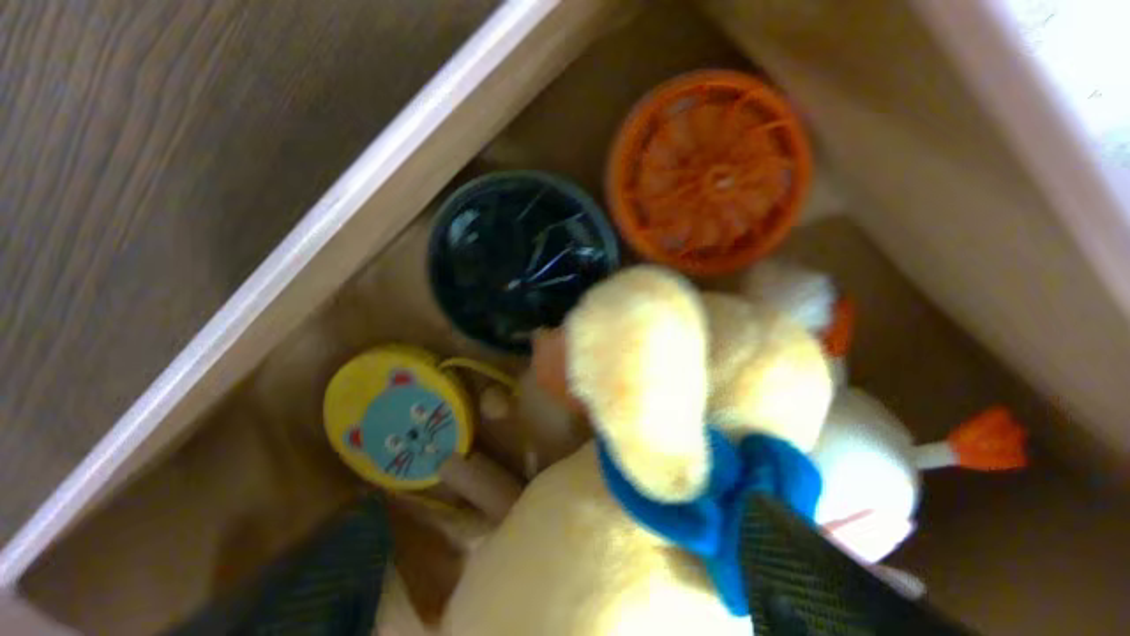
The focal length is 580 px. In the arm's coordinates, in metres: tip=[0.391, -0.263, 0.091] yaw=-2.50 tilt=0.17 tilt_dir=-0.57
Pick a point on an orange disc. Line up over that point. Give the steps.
Orange disc: pixel (712, 156)
Where the gripper would land: (582, 339)
Offset right in the picture: about 0.033 m
Offset up in the picture: about 0.058 m
Picture right, in the arm's axes = (cos(yaw), sin(yaw)) = (cos(-2.50), sin(-2.50)) = (-0.801, -0.598)
Picture up, in the arm's axes = (-sin(yaw), cos(yaw)) = (0.598, -0.801)
Move = offset right * picture right + offset up * picture up = 0.033 * (-0.801, -0.598) + 0.058 * (0.598, -0.801) = (0.008, -0.066) m
New position = tip + move = (0.391, -0.263) + (0.008, -0.066) = (0.399, -0.329) m
Length of the move = sqrt(0.008^2 + (-0.066)^2) = 0.066 m
Lined up already (within 0.02 m)? 0.066 >= 0.02, so no
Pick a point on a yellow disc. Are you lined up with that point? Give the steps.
Yellow disc: pixel (398, 412)
Where the gripper would land: (582, 339)
Offset right in the picture: about -0.059 m
Offset up in the picture: about -0.024 m
Picture right, in the arm's axes = (cos(yaw), sin(yaw)) = (cos(-2.50), sin(-2.50)) = (-0.801, -0.598)
Picture up, in the arm's axes = (-sin(yaw), cos(yaw)) = (0.598, -0.801)
Move = offset right * picture right + offset up * picture up = -0.059 * (-0.801, -0.598) + (-0.024) * (0.598, -0.801) = (0.033, 0.055) m
New position = tip + move = (0.391, -0.263) + (0.033, 0.055) = (0.424, -0.208) m
Length of the move = sqrt(0.033^2 + 0.055^2) = 0.064 m
Lined up (within 0.02 m)? 0.064 >= 0.02, so no
